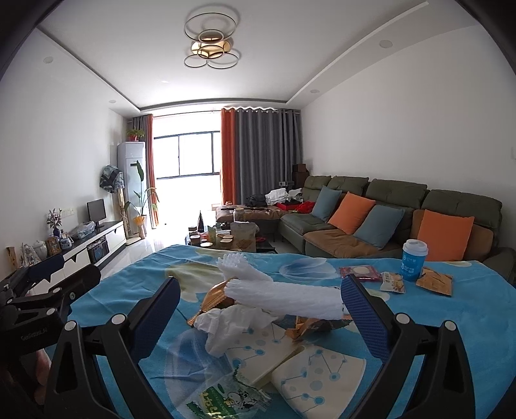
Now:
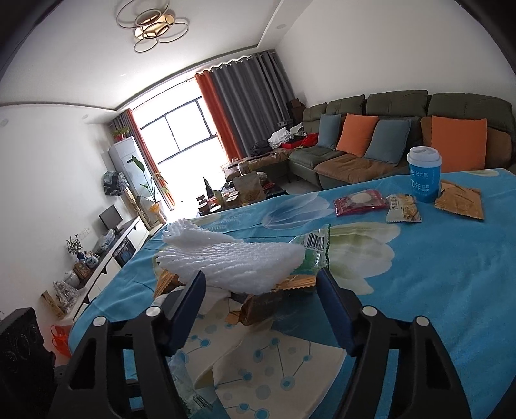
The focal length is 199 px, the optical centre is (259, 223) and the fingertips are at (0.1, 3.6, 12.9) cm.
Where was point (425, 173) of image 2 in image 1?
[413, 260]
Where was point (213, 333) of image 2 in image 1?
[264, 345]
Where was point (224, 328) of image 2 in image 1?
[273, 343]
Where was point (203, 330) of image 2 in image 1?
[254, 343]
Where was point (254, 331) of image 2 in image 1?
[303, 345]
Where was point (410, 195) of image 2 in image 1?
[399, 274]
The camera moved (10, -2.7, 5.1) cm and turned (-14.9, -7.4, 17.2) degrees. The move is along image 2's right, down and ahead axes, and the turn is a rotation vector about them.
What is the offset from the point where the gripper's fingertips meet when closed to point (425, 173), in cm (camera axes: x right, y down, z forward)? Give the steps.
Same point in image 1: (413, 260)
Lens distortion: too large to triangulate
Depth ≈ 20.2 cm
Right of the camera ≈ 23.6 cm
Down from the camera ≈ -7.1 cm
Offset = (right, down, depth) - fingertips = (23.6, -7.1, 20.2) - (0.1, 3.6, 12.9) = (23.5, -10.7, 7.3) cm
Between the fingers? no
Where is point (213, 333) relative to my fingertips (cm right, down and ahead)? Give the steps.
Same point in image 1: (264, 345)
Lens distortion: too large to triangulate
Depth ≈ 15.0 cm
Right of the camera ≈ -4.0 cm
Down from the camera ≈ 9.6 cm
Offset = (right, down, depth) - fingertips = (-4.0, 9.6, 15.0) - (0.1, 3.6, 12.9) = (-4.1, 6.0, 2.1) cm
Between the fingers? no
